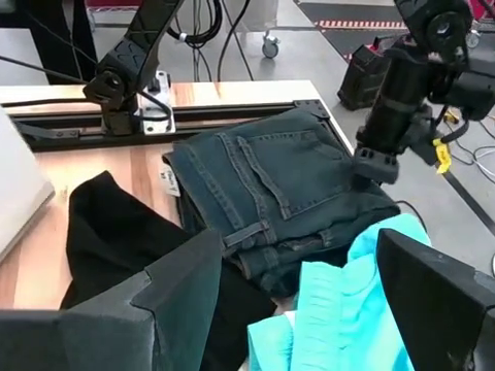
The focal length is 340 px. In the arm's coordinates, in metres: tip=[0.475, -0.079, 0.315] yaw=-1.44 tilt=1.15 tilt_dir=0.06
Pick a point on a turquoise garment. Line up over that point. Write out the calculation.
Turquoise garment: pixel (333, 299)
Where the gripper would land: below the image
Offset right in the image ~ 0.100 m
Offset up in the image ~ 0.104 m
Image right, in the arm's axes = (cos(yaw), sin(yaw)) = (cos(-1.44), sin(-1.44)) = (0.130, -0.991)
Image up, in the arm's axes = (-sin(yaw), cos(yaw)) = (0.991, 0.130)
Move = offset right * image right + offset up * image up = 0.100 * (0.130, -0.991) + 0.104 * (0.991, 0.130) = (0.116, -0.086) m
Goal = tip + move = (0.475, -0.079) + (0.116, -0.086) = (0.591, -0.165) m
Distance to move = sqrt(0.116**2 + (-0.086)**2) = 0.144 m
Lined up already (within 0.02 m)? 0.144 >= 0.02, so no
